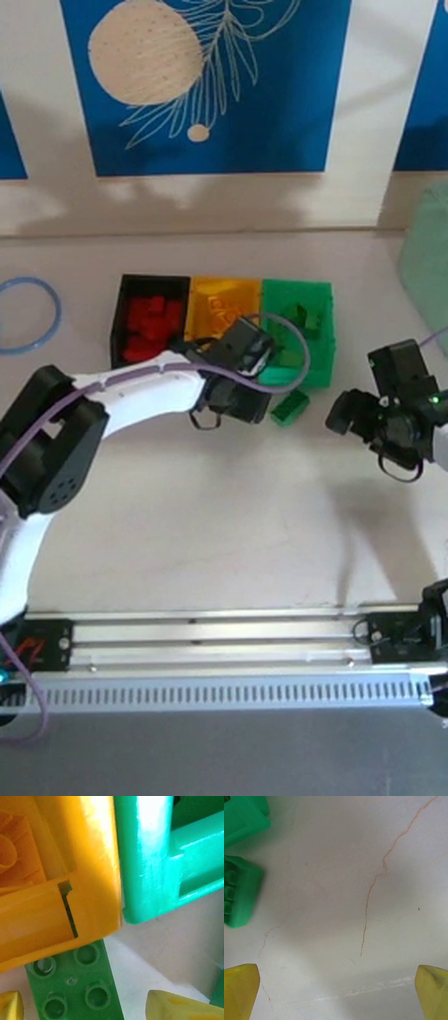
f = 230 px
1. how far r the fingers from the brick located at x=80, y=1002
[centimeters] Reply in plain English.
1.0 centimeters in a straight line.
